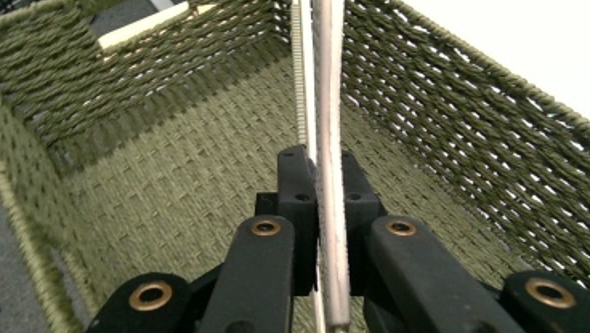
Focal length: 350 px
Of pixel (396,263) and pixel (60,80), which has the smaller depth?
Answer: Pixel (396,263).
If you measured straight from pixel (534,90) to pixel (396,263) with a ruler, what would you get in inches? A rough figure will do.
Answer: 7 inches.
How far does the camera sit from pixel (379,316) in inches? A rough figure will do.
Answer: 3 inches.
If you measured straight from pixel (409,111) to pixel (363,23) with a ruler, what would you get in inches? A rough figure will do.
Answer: 3 inches.
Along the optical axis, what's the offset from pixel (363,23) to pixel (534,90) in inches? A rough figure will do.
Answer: -3 inches.
